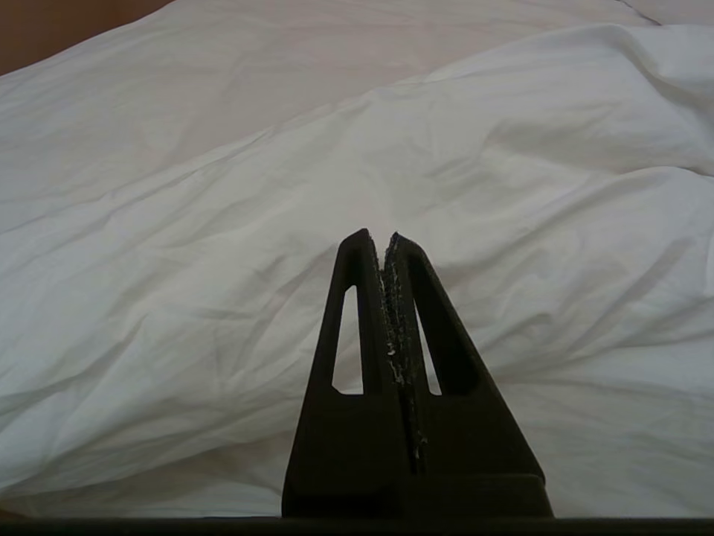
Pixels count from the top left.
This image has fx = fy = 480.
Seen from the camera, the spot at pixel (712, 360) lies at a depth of 35 centimetres.
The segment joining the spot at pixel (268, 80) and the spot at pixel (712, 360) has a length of 64 centimetres.
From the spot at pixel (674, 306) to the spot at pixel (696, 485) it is 21 centimetres.
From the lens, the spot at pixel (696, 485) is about 41 centimetres away.
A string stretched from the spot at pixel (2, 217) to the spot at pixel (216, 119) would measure 26 centimetres.
